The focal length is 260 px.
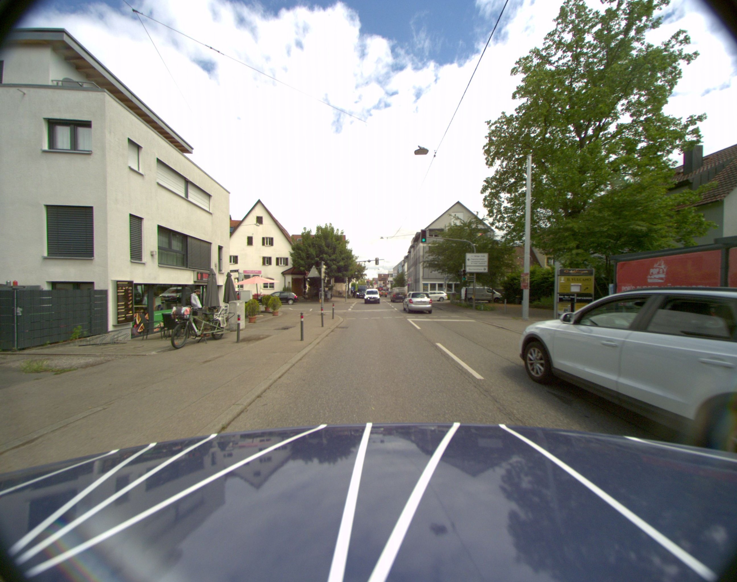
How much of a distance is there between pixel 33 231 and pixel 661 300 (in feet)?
64.4

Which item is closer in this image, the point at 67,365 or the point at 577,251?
the point at 67,365

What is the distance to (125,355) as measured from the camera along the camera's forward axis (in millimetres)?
6947

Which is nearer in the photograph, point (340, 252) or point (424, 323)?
point (424, 323)

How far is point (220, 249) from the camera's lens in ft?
53.2

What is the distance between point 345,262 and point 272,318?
17686 millimetres

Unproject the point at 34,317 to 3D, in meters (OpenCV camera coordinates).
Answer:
(-8.43, 0.59, 6.51)

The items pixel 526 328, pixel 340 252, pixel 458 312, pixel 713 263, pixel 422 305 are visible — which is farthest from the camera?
pixel 340 252

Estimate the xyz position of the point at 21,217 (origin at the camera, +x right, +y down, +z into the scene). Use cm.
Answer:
(-1099, -241, 815)

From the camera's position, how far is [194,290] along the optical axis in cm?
1389

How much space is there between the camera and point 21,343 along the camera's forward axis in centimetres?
622

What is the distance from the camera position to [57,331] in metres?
7.00

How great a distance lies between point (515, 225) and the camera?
18425 mm

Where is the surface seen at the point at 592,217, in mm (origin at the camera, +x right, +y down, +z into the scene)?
(12834, -4413, 14944)

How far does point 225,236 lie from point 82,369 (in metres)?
12.5

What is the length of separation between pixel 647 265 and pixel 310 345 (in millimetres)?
11147

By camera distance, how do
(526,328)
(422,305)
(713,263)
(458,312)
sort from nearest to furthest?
(713,263)
(526,328)
(422,305)
(458,312)

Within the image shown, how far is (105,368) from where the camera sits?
578 cm

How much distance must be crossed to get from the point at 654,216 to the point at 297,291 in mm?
31401

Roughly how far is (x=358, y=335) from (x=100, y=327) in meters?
8.33

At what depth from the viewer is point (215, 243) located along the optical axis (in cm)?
1541

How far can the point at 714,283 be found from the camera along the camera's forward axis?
6.52 meters

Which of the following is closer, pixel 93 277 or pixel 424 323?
pixel 93 277
